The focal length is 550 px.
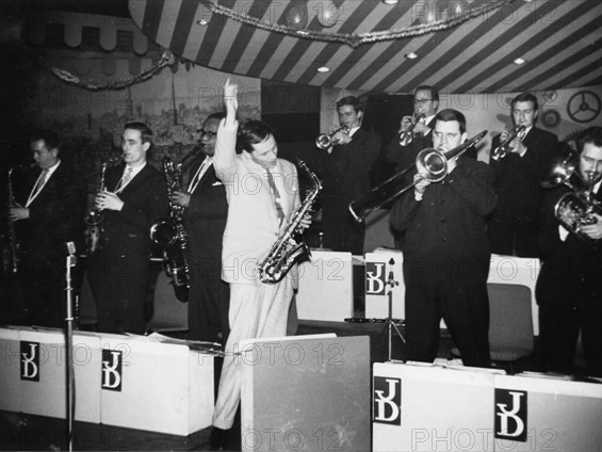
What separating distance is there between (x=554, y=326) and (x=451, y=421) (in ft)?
3.98

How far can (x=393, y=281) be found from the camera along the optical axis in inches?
194

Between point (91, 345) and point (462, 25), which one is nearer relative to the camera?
point (91, 345)

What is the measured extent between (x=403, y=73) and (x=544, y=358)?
17.0 ft

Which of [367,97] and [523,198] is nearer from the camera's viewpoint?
[523,198]

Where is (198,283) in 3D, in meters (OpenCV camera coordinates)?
(-0.75, 0.42, 4.05)

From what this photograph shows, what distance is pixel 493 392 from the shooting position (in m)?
2.70

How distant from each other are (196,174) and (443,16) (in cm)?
343

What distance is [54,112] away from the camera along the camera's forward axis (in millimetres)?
7850

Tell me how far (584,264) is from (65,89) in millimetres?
7001

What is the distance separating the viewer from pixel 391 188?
7243 millimetres

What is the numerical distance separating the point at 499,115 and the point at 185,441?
7.19m

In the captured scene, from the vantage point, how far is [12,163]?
5548 mm

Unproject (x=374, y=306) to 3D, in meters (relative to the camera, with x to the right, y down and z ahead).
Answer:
(0.68, 0.74, 5.06)

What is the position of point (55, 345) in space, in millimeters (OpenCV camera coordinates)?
(-1561, 764, 3518)

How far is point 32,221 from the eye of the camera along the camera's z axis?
14.7ft

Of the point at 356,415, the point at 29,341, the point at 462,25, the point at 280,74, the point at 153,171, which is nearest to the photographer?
the point at 356,415

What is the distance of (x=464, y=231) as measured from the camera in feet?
11.6

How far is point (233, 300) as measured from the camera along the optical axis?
336 cm

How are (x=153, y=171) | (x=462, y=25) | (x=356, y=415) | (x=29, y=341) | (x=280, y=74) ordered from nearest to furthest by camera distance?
(x=356, y=415), (x=29, y=341), (x=153, y=171), (x=462, y=25), (x=280, y=74)

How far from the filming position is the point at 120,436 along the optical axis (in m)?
3.35

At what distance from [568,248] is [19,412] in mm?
3750

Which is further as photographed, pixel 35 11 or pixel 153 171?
pixel 35 11
